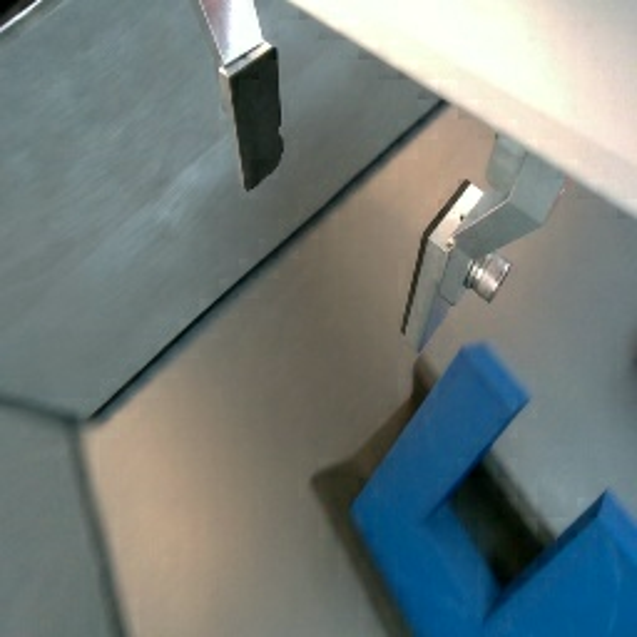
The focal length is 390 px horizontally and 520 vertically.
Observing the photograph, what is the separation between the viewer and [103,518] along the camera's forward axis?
28.5 centimetres

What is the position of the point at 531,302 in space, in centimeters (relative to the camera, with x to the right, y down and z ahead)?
(15.7, -0.8, 27.6)

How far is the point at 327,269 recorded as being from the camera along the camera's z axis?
1.056 feet

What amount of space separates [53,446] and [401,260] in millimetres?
295

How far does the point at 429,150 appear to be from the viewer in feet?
1.130

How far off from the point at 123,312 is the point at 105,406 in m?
0.063

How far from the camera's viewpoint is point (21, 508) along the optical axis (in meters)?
0.265

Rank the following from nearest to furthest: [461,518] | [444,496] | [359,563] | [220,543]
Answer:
[444,496]
[359,563]
[461,518]
[220,543]

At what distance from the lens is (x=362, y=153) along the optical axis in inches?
13.52

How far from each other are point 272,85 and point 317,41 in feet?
0.716

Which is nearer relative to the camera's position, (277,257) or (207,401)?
(207,401)

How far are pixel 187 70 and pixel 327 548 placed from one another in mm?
285

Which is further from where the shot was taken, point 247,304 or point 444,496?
point 247,304

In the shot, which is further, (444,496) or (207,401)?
(207,401)

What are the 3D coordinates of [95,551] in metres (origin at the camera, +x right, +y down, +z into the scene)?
(-0.153, 0.124, 0.272)

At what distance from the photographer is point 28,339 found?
294 mm

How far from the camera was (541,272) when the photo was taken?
0.926 feet

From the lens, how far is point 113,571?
26.9cm

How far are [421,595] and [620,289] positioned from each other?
0.211m

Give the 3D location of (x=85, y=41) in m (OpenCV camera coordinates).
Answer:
(-0.168, -0.155, 0.287)

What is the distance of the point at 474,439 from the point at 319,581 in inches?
4.93

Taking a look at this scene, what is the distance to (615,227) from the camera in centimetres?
28.2

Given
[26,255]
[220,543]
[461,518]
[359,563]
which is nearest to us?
[359,563]
